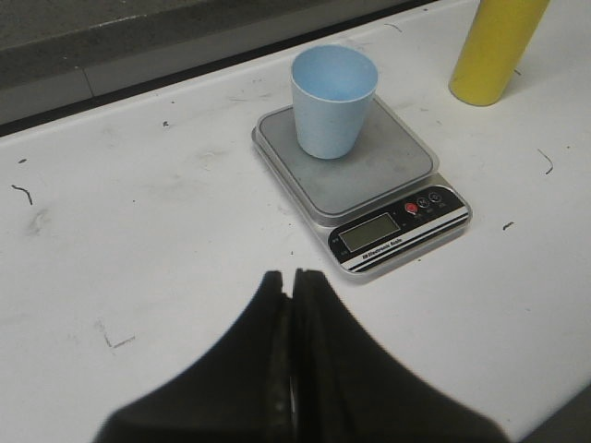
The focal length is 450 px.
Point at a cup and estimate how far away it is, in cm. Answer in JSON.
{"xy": [333, 76], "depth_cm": 42.3}
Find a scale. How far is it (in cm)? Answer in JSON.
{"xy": [379, 205], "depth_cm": 42.4}
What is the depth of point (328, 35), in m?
0.633
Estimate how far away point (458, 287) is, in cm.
40.2
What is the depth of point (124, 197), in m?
0.445
